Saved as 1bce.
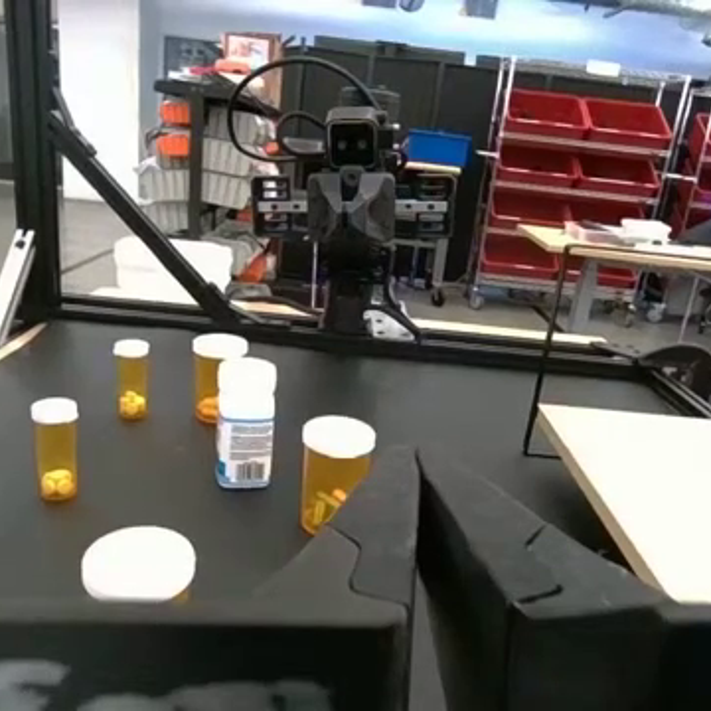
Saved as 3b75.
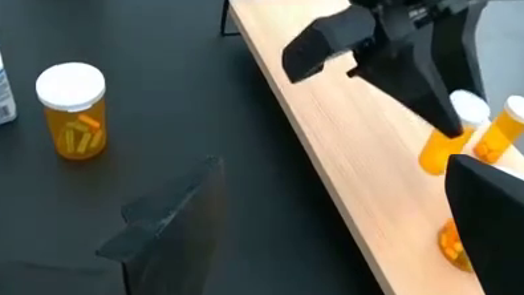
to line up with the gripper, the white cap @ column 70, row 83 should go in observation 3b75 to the right.
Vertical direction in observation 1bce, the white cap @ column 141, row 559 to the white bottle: up.
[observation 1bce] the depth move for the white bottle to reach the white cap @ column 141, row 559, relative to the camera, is closer
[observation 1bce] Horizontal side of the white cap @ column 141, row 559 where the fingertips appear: right
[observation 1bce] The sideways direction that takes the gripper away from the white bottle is right.
